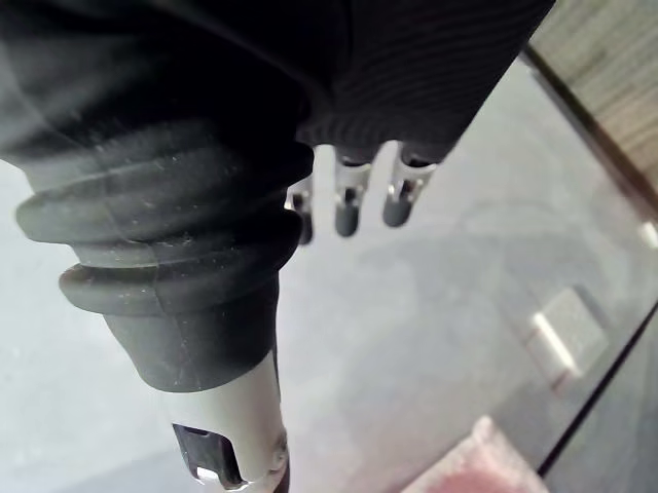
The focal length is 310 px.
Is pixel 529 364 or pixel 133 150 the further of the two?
pixel 529 364

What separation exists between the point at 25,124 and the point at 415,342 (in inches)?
13.61

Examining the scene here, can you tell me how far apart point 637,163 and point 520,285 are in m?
0.357

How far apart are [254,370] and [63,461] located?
0.807ft

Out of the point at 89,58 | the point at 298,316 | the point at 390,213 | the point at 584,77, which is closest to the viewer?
the point at 89,58

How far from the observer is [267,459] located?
0.096 metres

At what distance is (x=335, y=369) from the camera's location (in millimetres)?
299

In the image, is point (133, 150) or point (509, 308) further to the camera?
point (509, 308)

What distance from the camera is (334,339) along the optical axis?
0.307 meters

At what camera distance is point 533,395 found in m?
0.370

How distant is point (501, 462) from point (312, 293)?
10.61 inches

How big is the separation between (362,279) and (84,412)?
0.261m

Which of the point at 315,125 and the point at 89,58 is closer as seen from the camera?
the point at 89,58

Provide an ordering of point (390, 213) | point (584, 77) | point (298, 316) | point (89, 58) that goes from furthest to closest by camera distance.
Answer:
point (584, 77) > point (298, 316) > point (390, 213) > point (89, 58)

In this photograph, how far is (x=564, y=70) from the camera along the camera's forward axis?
1.800 feet

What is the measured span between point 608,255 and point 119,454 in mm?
684

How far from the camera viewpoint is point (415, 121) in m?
0.082

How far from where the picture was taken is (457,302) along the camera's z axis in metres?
0.371

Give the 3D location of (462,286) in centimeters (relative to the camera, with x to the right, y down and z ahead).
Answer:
(17.3, 3.5, 38.1)

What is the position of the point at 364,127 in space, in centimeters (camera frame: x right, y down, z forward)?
(1.2, -3.5, 8.4)

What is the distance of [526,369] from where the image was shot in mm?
378

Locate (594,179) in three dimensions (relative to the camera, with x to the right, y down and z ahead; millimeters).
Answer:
(484, -139, 547)

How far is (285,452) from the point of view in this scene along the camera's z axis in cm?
10.5
